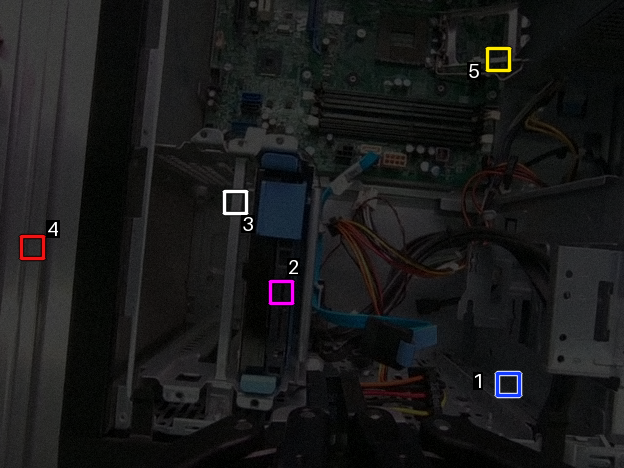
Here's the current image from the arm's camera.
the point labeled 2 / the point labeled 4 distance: 27.8 centimetres.
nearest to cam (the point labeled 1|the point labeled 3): The point labeled 3.
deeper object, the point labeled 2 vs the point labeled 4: The point labeled 4.
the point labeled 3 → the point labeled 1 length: 23.1 centimetres.
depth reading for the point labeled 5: 30.2 centimetres.
